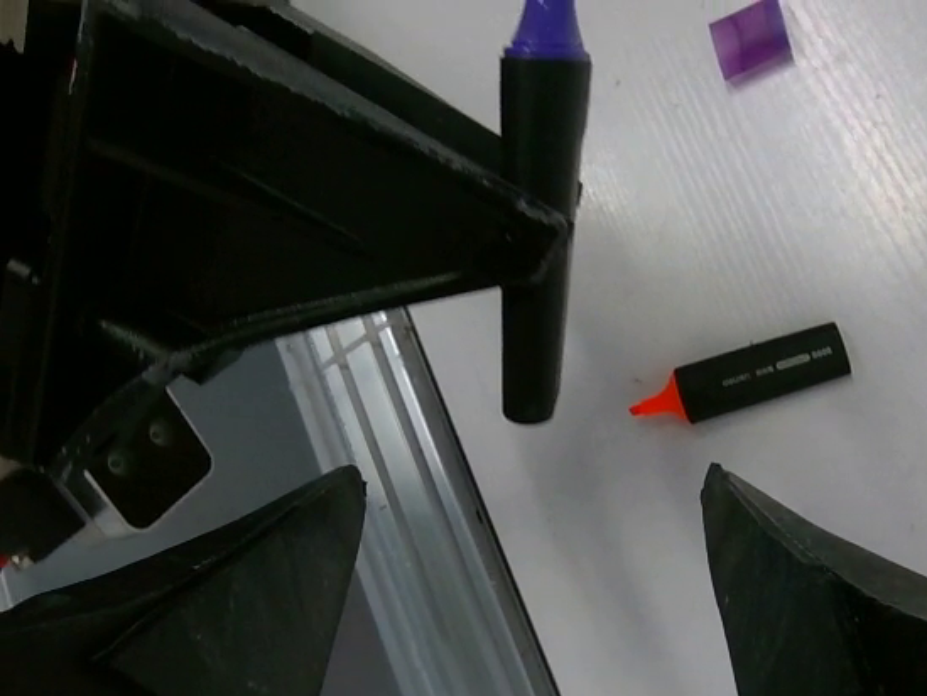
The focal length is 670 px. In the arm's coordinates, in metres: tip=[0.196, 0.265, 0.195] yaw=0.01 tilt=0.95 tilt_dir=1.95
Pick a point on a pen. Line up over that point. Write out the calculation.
Pen: pixel (546, 68)
Going straight down, the gripper lands at: (721, 437)
Offset right in the picture ≈ 0.019 m (measured in the arm's xy plane; from this camera angle, the point appears left of the landing spot)
Offset up in the picture ≈ 0.076 m
Picture right, in the arm's axes = (cos(yaw), sin(yaw)) = (cos(0.01), sin(0.01)) = (1.000, 0.010)
Picture up, in the arm's axes = (-sin(yaw), cos(yaw)) = (-0.010, 1.000)
Move = offset right · picture right + offset up · picture up = 0.019 · (1.000, 0.010) + 0.076 · (-0.010, 1.000) = (0.018, 0.076) m
Target = tip + move = (0.196, 0.265) + (0.018, 0.076) = (0.214, 0.341) m
Length of the move = √(0.018² + 0.076²) = 0.078 m
Lined up to begin with (within 0.02 m)? 0.078 ≥ 0.02, so no
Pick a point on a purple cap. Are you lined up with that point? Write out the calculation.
Purple cap: pixel (752, 34)
Going straight down, the gripper lands at: (721, 437)
Offset right in the picture ≈ 0.017 m
Offset up in the picture ≈ 0.178 m
Picture right, in the arm's axes = (cos(yaw), sin(yaw)) = (cos(0.01), sin(0.01)) = (1.000, 0.010)
Picture up, in the arm's axes = (-sin(yaw), cos(yaw)) = (-0.010, 1.000)
Move = offset right · picture right + offset up · picture up = 0.017 · (1.000, 0.010) + 0.178 · (-0.010, 1.000) = (0.015, 0.178) m
Target = tip + move = (0.196, 0.265) + (0.015, 0.178) = (0.211, 0.443) m
Length of the move = √(0.015² + 0.178²) = 0.179 m
Lined up (within 0.02 m)? 0.179 ≥ 0.02, so no
